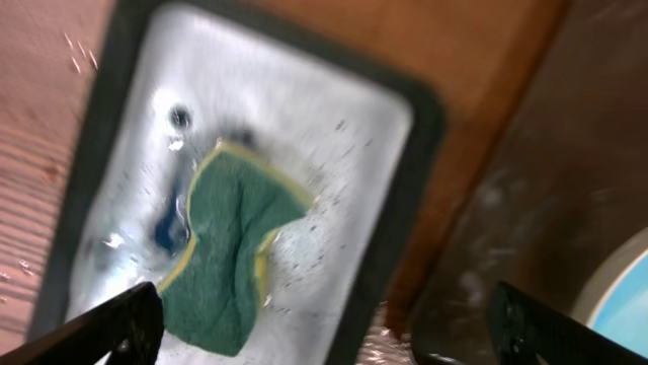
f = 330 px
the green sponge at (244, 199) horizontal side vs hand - left
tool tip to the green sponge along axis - 0.094m
